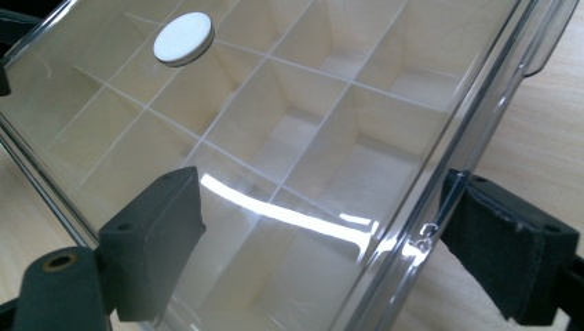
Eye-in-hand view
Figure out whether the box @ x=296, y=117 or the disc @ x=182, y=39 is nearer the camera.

the disc

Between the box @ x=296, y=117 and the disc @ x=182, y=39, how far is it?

8.6 cm

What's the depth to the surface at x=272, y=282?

16.6 cm

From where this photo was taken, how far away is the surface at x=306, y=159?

14.7 cm

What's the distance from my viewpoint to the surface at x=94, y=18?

23.6 cm

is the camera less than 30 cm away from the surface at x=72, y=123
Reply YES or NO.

YES

